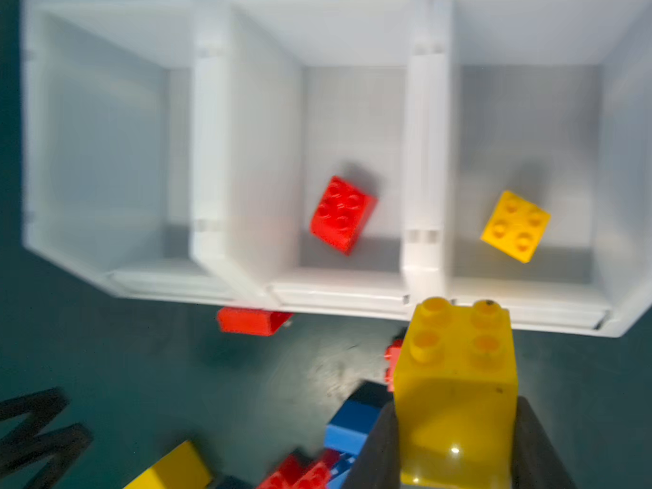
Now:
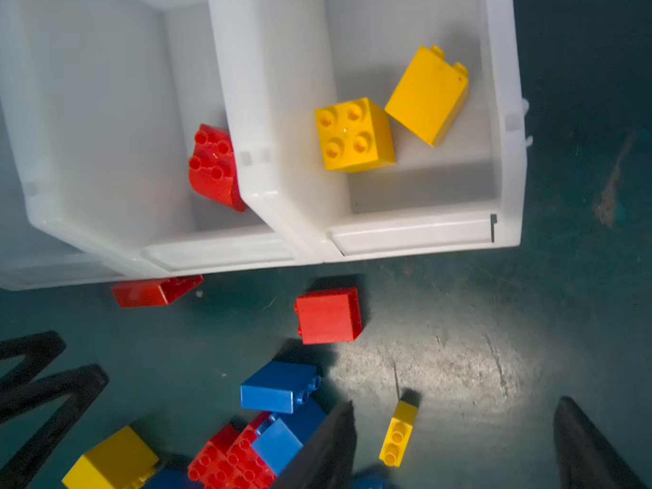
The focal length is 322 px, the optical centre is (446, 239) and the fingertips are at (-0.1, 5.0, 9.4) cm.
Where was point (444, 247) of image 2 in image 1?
[549, 328]
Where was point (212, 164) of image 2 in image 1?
[339, 214]
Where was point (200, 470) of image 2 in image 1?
out of view
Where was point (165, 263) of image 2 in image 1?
[280, 298]
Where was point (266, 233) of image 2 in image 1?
[389, 290]
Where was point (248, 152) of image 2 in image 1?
[418, 230]
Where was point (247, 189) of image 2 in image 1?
[409, 261]
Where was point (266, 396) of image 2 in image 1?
[347, 438]
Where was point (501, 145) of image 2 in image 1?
[648, 264]
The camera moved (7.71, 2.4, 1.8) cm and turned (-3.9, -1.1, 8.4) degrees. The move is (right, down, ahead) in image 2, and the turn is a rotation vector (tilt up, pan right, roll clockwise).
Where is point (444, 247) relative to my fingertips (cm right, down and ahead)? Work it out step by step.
Same point in image 1: (549, 328)
Lens distortion: small
Corrected for the turn = (549, 328) rotated by (3.9, 1.1, -8.4) degrees = (565, 289)
Shift in x = 565 - 444 = 121 px
Pixels from centre = 565 - 446 = 119 px
Depth = (focal length · move right - pixels from centre · move ahead) / shift = (322 · 7.71 - 119 · 1.8) / 121 = (2482.62 - 214.2) / 121 = 2268.42 / 121 = 18.7 cm
Right of the camera = (x - centre x) · depth / focal length = (444 - 446) · 18.7 / 322 = -0.1 cm
Down from the camera = (y - centre y) · depth / focal length = (247 - 239) · 18.7 / 322 = 0.5 cm
Offset = (right, down, depth) - fingertips = (-0.1, 0.5, 18.7) - (-0.1, 5.0, 9.4) = (0.0, -4.5, 9.3) cm
Is that point where the fingertips would close? no
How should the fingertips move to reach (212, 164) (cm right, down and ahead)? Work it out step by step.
Same point in image 1: (339, 214)
Lens distortion: small
Corrected for the turn = (339, 214) rotated by (3.9, 1.1, -8.4) degrees = (341, 208)
Shift in x = 341 - 212 = 129 px
Pixels from centre = 341 - 446 = -105 px
Depth = (focal length · move right - pixels from centre · move ahead) / shift = (322 · 7.71 - (-105) · 1.8) / 129 = (2482.62 - (-189)) / 129 = 2671.62 / 129 = 20.7 cm
Right of the camera ≈ -15.1 cm
Down from the camera ≈ -4.5 cm
Offset = (right, down, depth) - fingertips = (-15.1, -4.5, 20.7) - (-0.1, 5.0, 9.4) = (-15.0, -9.5, 11.3) cm
Is that point where the fingertips would close? no
